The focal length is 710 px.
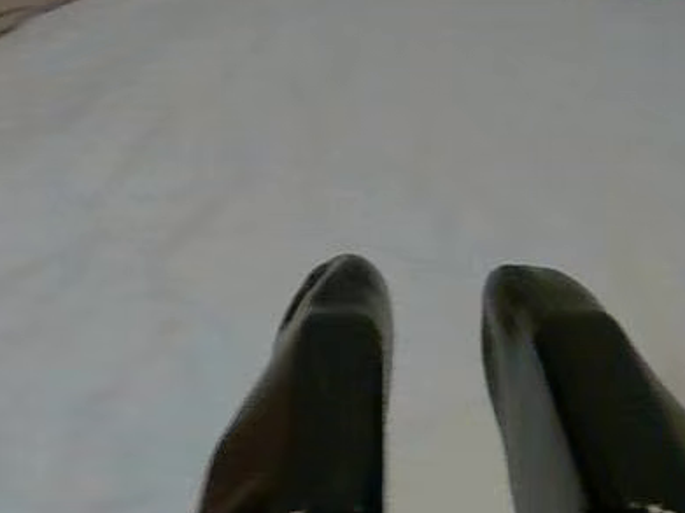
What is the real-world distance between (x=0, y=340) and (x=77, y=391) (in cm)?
5.4

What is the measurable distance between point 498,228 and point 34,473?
0.290 m

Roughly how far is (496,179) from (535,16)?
41.9 cm

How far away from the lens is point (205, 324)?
0.355 meters

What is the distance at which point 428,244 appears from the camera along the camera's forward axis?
0.428 m

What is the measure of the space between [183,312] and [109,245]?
7.6 cm

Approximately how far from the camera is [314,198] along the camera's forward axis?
1.530ft

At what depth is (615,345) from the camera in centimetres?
7.2

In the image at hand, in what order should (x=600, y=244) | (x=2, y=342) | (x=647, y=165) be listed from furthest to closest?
(x=647, y=165) → (x=600, y=244) → (x=2, y=342)

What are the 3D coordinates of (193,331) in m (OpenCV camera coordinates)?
(-0.072, 0.036, 0.351)

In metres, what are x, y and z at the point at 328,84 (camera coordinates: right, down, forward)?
(-0.012, -0.151, 0.627)

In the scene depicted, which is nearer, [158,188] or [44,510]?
[44,510]

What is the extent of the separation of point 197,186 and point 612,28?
58.0cm

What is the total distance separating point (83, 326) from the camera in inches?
13.83

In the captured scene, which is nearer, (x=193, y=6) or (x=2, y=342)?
(x=2, y=342)

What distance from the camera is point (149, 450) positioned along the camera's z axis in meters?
0.291

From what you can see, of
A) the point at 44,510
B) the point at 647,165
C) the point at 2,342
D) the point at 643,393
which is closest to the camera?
the point at 643,393

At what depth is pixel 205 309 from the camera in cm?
36.6

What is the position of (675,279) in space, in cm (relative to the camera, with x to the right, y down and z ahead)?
(19.6, 1.4, 41.1)

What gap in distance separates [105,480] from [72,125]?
32.7 centimetres

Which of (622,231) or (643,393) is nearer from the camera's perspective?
(643,393)

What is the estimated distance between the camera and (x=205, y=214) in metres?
0.442

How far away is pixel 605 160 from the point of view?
21.10 inches
